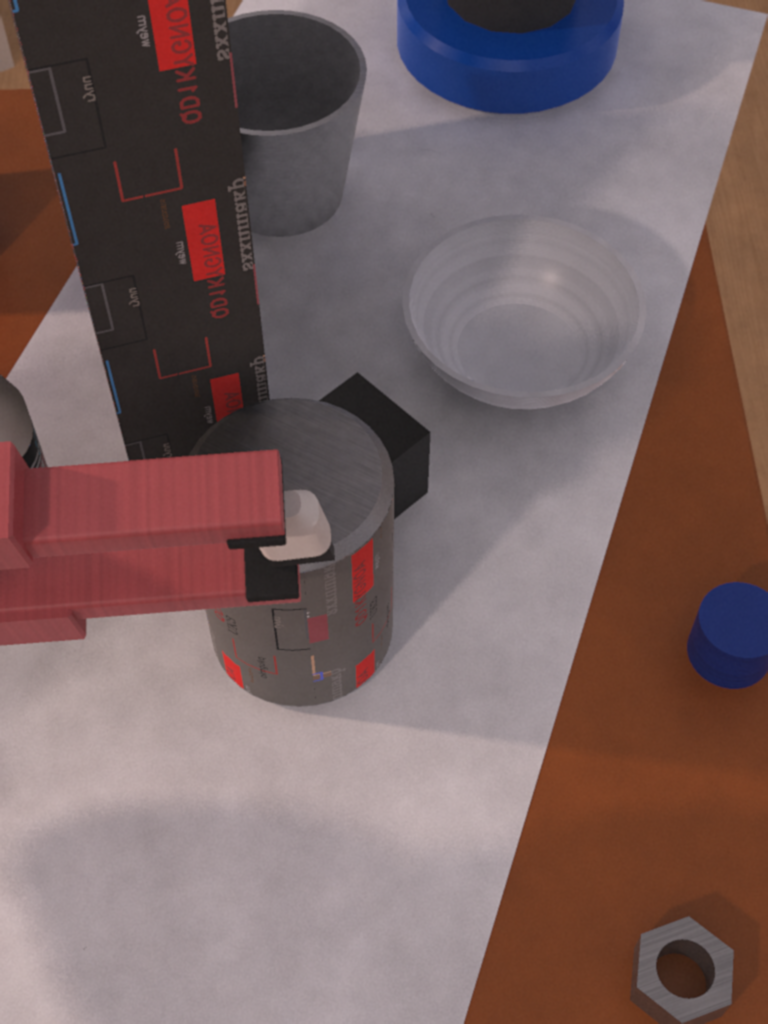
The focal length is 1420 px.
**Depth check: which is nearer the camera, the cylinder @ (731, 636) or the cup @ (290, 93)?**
The cylinder

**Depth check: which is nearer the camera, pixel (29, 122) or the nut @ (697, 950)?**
The nut @ (697, 950)

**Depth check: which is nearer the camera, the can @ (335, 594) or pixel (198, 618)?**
The can @ (335, 594)

